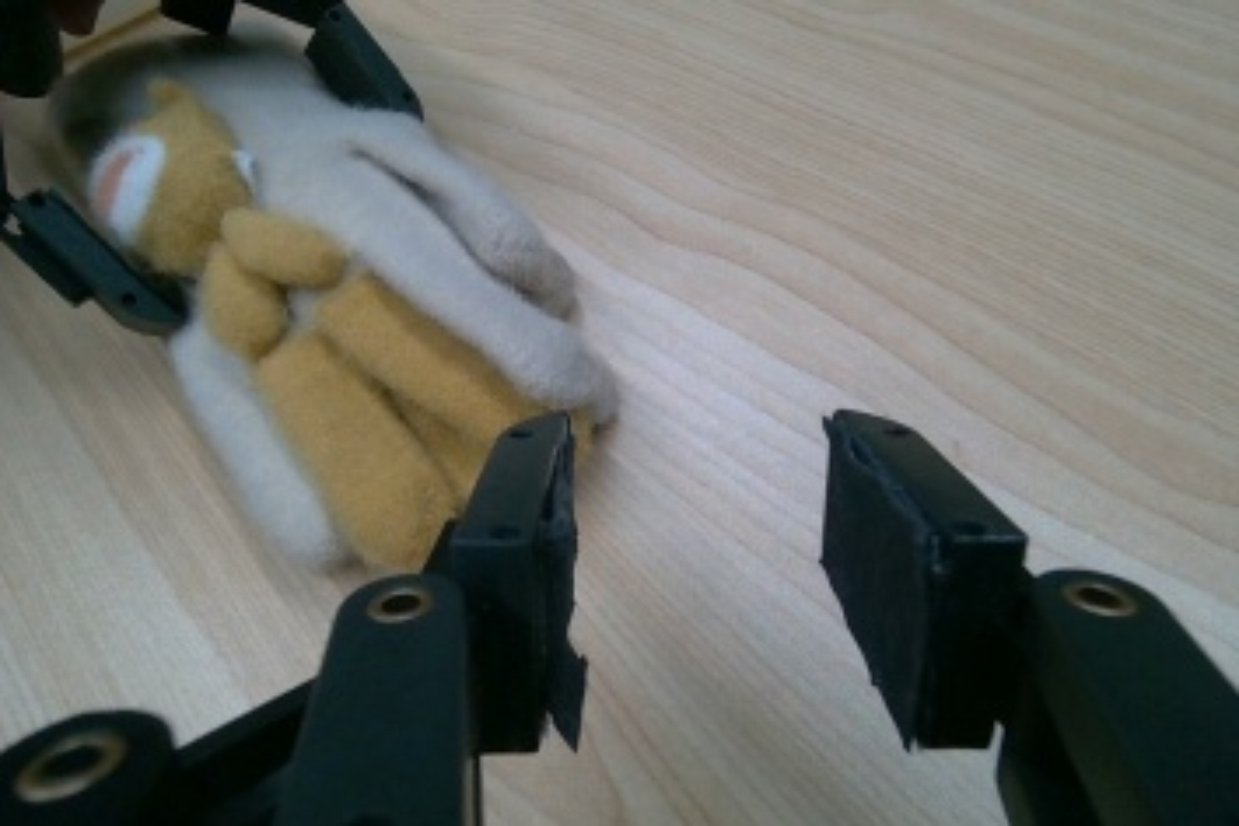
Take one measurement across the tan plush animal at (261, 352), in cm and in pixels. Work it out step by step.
Real span: about 5.3 cm
Endpoints: (201, 421), (349, 253)
Apparent span = sqrt((349 - 201)^2 + (421 - 253)^2) = 224 px
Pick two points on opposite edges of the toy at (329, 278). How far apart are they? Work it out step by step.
Real span: about 8.8 cm
Endpoints: (173, 353), (501, 196)
Apparent span = sqrt((501 - 173)^2 + (353 - 196)^2) = 364 px
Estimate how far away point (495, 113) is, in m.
0.252
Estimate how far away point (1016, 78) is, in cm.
23.1
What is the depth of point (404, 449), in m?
0.152
